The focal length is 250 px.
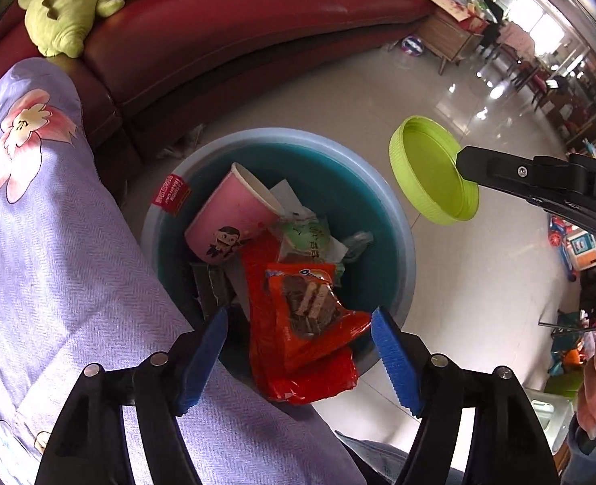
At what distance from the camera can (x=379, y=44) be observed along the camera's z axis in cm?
86.9

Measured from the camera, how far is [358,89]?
915 mm

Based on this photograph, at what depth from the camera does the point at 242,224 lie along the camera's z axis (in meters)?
0.213

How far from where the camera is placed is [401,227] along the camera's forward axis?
0.215 m

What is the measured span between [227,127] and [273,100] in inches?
8.42

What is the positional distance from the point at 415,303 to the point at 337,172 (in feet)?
1.906

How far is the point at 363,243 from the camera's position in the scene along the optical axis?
0.844 ft

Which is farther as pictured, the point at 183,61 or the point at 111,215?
the point at 183,61

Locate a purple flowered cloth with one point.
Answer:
(55,245)

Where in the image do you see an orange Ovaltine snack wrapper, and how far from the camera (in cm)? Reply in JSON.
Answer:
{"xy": [308, 310], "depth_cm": 17.9}

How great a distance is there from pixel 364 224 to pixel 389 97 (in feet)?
3.305

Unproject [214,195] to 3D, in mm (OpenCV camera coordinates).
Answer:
(-74, -41, 208)

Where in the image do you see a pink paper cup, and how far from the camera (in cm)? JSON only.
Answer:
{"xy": [227, 223], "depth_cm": 21.1}

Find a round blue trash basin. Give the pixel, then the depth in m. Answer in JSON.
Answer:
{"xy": [401, 228], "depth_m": 0.215}

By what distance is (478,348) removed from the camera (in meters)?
0.658

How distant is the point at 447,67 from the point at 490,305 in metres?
1.795

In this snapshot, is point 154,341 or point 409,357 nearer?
point 409,357

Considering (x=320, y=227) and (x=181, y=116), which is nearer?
(x=320, y=227)

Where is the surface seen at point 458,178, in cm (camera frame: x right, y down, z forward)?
(8.8, -3.5, 11.2)

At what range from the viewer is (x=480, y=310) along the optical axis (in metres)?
0.703

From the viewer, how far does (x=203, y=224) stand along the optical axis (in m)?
0.218
